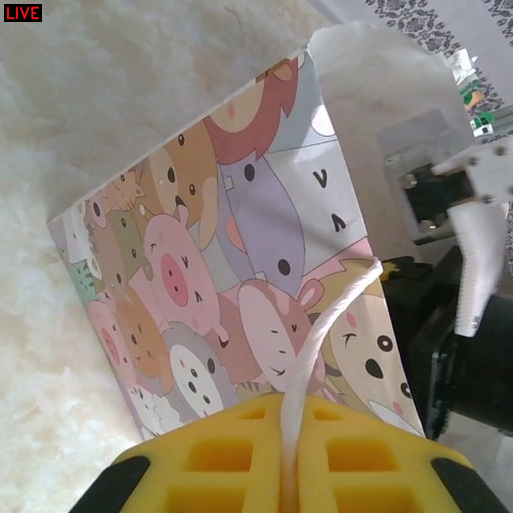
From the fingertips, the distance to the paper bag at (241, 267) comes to eight centimetres.
